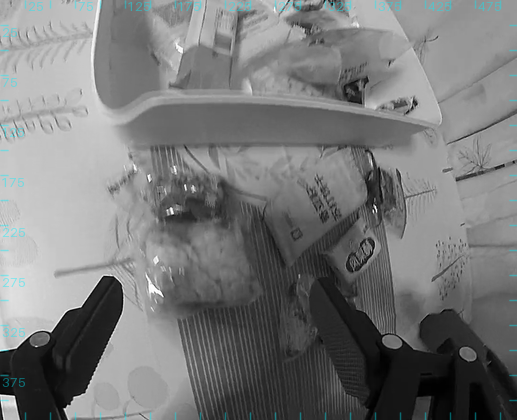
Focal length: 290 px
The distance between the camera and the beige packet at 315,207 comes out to 24.7 cm.
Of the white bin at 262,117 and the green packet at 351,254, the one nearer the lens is the white bin.
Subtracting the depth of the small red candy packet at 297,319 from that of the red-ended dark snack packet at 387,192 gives 4.6 cm.
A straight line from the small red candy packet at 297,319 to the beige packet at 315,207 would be 9.7 cm long.
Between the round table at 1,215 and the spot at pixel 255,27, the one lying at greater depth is the spot at pixel 255,27.
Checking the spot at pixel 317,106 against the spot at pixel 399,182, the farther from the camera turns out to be the spot at pixel 399,182.
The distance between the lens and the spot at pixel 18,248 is 15.5 cm.
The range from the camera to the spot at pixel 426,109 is 26.1 cm.
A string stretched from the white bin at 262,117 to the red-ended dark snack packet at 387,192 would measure 17.2 cm.
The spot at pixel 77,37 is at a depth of 19.7 cm.
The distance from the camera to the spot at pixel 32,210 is 16.4 cm.
